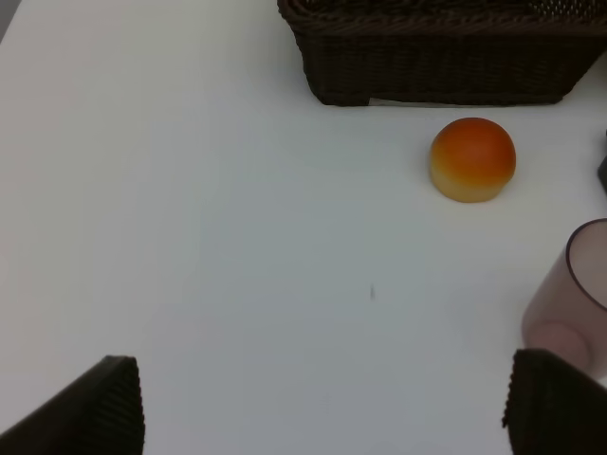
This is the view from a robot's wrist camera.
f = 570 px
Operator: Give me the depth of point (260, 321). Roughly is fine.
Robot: approximately 0.40 m
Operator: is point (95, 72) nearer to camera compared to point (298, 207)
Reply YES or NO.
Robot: NO
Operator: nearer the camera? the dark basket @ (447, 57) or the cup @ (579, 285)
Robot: the cup
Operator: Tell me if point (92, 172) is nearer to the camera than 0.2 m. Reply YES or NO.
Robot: NO
